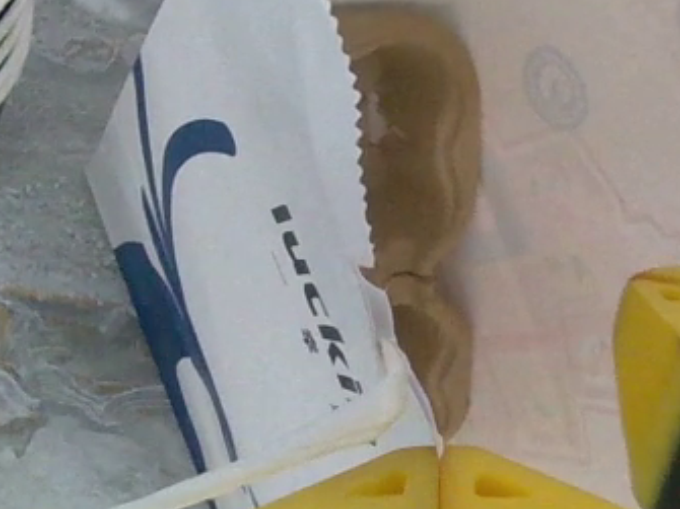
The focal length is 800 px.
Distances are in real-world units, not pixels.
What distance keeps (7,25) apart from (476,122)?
0.491 feet

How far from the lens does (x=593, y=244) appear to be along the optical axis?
0.25 metres

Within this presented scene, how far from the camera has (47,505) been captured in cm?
34.9

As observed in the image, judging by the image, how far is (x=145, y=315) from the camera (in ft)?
1.12

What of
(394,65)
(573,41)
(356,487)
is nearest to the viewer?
(356,487)

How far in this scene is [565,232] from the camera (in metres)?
0.26

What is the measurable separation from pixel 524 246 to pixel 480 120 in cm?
4.7

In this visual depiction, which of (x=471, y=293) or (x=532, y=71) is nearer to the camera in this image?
(x=532, y=71)

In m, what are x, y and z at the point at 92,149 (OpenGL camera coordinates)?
(-0.109, 0.047, -0.364)

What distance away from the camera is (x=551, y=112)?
0.25m

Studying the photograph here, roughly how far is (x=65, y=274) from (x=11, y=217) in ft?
0.11

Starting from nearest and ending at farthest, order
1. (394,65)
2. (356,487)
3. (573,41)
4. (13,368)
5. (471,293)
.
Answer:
(356,487) < (573,41) < (394,65) < (471,293) < (13,368)

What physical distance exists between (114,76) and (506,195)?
0.638ft

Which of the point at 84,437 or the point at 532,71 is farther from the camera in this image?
the point at 84,437

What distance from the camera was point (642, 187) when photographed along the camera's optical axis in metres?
0.23

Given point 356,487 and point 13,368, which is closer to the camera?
point 356,487

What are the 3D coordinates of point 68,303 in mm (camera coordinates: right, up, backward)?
(-115, -20, -357)

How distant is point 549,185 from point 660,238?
0.147 feet

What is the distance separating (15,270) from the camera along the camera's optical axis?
0.35m

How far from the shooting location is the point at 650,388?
0.13 metres

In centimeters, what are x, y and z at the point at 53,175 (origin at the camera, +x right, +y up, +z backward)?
(-12.3, 3.5, -35.8)

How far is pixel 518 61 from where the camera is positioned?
0.824 ft

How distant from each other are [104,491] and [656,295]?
0.28 meters
